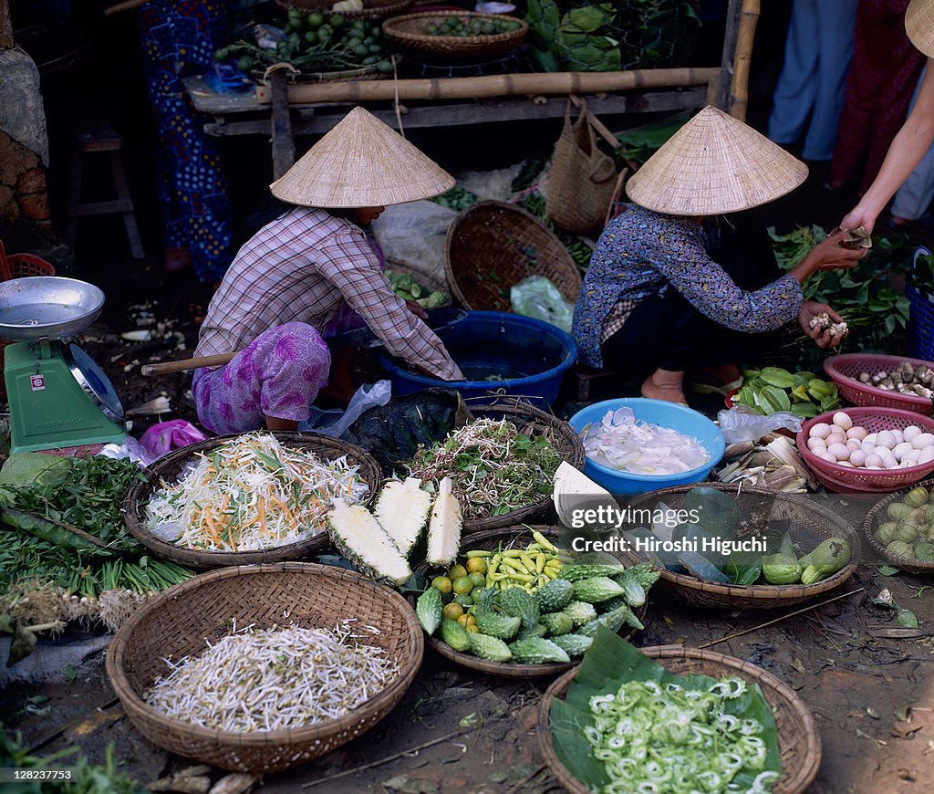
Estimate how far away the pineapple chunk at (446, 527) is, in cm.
305.1
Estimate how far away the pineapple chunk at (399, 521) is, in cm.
313.7
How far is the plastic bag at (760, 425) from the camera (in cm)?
399.4
